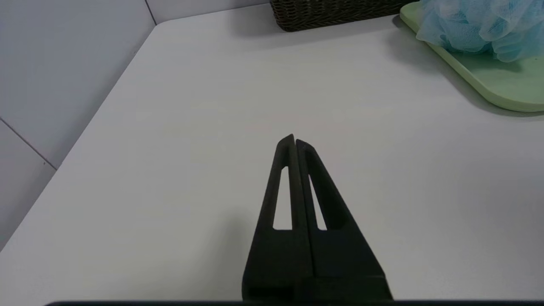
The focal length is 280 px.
Question: Who's closer to the camera, the spot at (113, 186) or the spot at (240, 255)?
Answer: The spot at (240, 255).

Question: How far from the camera would you say the spot at (27, 106) is? No need to be exact.
Answer: 27 centimetres.

Question: What distance is the spot at (414, 256) from the camera at? No need to be exact.
Answer: 17 centimetres.

Question: Say the depth of the spot at (522, 42). No need to be exact.
Answer: 26 centimetres.

Question: Compute the depth of the spot at (375, 186) in camera coordinates. No need to be exact.
Answer: 21 centimetres.

